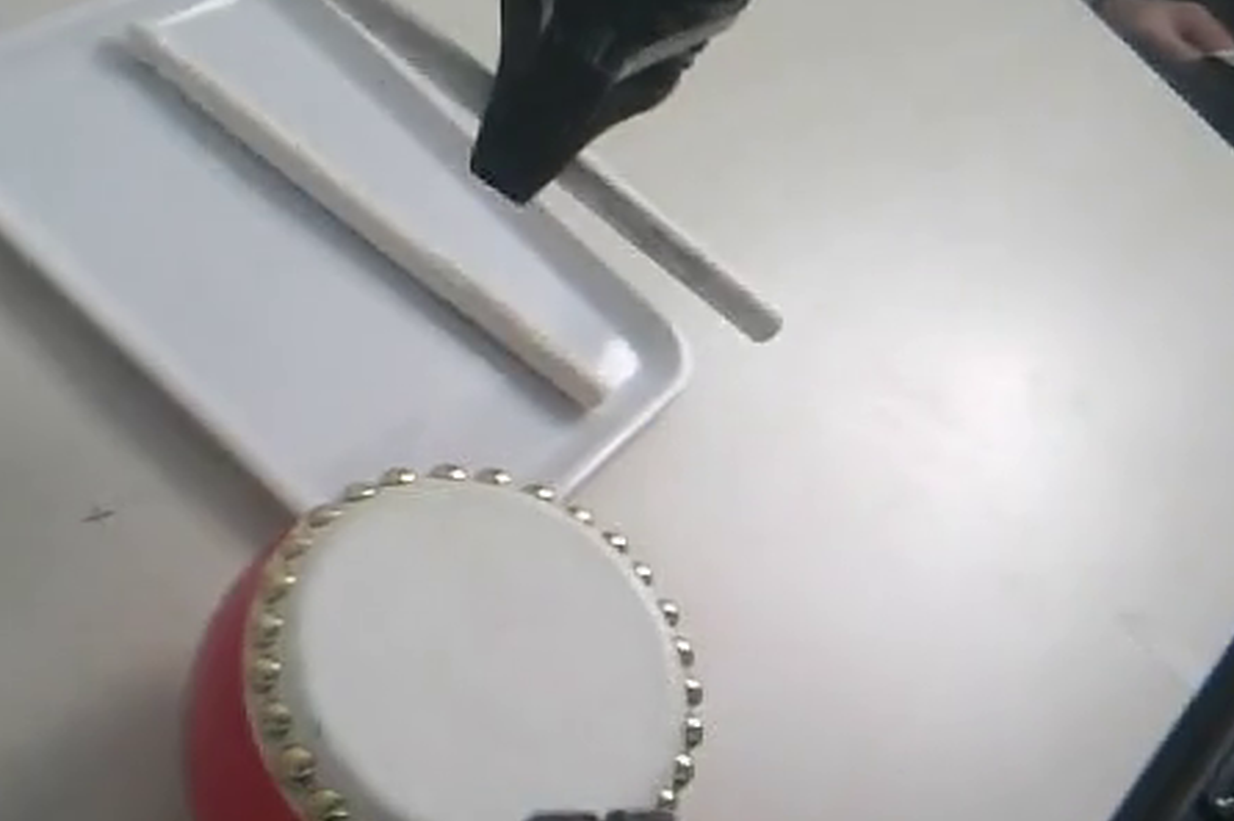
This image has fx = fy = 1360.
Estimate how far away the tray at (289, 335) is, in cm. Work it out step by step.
Physical size ≈ 25.5 cm
Edges: (60, 15), (551, 482)
Size in the image = √((551 - 60)² + (482 - 15)²) = 678 px
Distance from the camera = focal length · physical size / size in the image = 1360 · 25.5 / 678 = 51.2 cm
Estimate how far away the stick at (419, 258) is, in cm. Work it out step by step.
Physical size ≈ 22.9 cm
Edges: (131, 32), (601, 400)
Size in the image = √((601 - 131)² + (400 - 32)²) = 597 px
Distance from the camera = focal length · physical size / size in the image = 1360 · 22.9 / 597 = 52.2 cm
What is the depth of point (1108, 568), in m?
0.617
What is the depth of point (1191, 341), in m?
0.730
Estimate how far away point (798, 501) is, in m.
0.561
